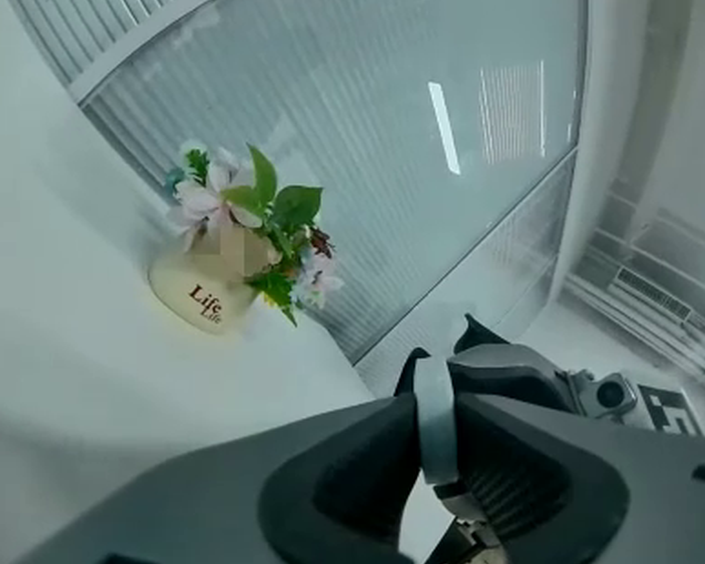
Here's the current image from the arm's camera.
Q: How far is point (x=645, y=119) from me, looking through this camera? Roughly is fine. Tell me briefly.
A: Point (x=645, y=119) sits about 46 inches away.
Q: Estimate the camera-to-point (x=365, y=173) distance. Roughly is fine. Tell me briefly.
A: 25 inches, roughly.
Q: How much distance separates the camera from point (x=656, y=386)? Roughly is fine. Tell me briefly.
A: The camera is 5 inches from point (x=656, y=386).
